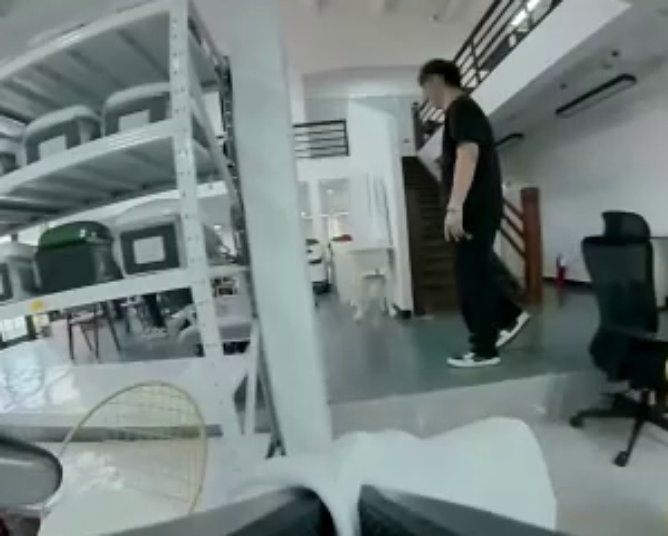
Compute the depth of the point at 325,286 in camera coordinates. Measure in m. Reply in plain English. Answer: It's about 6.44 m away.
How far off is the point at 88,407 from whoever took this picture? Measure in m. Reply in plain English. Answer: About 0.99 m from the camera.
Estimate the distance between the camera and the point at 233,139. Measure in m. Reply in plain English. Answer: About 1.40 m from the camera.
